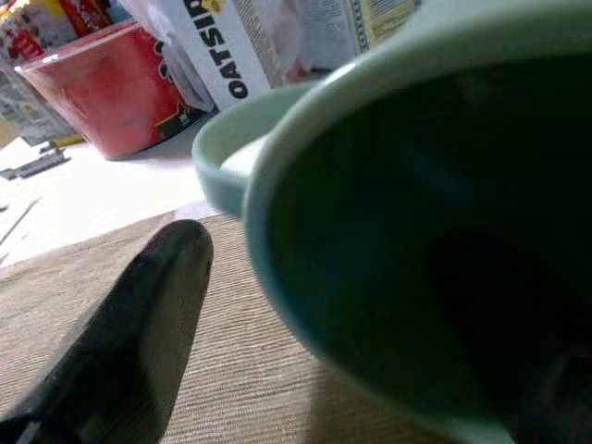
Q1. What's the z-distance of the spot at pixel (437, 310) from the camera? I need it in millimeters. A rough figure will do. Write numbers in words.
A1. Eighty-four millimetres

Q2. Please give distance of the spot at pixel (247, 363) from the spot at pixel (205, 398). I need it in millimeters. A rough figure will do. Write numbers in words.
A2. Fifteen millimetres

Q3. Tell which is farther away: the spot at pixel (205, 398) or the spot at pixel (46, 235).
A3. The spot at pixel (46, 235)

